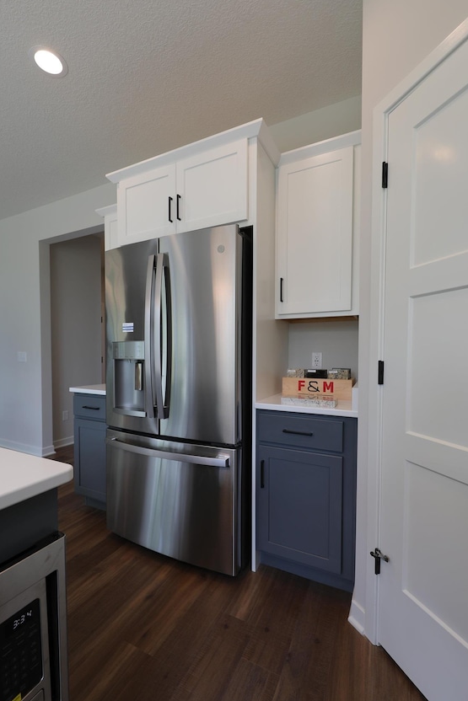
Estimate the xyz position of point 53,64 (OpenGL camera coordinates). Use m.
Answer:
(-1.00, 1.59, -1.77)

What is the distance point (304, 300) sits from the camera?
6.01 feet

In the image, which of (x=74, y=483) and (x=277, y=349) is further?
(x=74, y=483)

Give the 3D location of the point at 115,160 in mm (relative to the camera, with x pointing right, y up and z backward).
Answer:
(-1021, 1636, -2734)

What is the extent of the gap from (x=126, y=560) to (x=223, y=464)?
0.87 metres

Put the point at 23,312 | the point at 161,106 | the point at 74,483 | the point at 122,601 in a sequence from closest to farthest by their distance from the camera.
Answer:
the point at 122,601
the point at 161,106
the point at 74,483
the point at 23,312

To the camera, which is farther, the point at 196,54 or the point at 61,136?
the point at 61,136

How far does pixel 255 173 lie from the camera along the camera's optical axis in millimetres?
1648

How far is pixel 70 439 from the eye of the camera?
3.88m

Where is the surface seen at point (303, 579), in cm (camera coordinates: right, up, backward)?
(36, -120, -164)

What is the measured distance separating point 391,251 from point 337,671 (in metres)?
1.57

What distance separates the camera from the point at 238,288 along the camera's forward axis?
158 centimetres

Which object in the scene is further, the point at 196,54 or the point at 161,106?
the point at 161,106

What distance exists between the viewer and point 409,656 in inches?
43.7

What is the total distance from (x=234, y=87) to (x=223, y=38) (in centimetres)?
32

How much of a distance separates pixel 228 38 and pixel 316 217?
3.29 ft

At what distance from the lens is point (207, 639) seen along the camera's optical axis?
4.18 ft

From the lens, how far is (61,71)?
1.82m

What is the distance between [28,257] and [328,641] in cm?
428

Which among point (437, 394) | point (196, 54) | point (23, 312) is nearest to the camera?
point (437, 394)

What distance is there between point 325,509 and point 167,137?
8.99 feet

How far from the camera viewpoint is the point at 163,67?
182 centimetres

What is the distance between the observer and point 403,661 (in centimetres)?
113
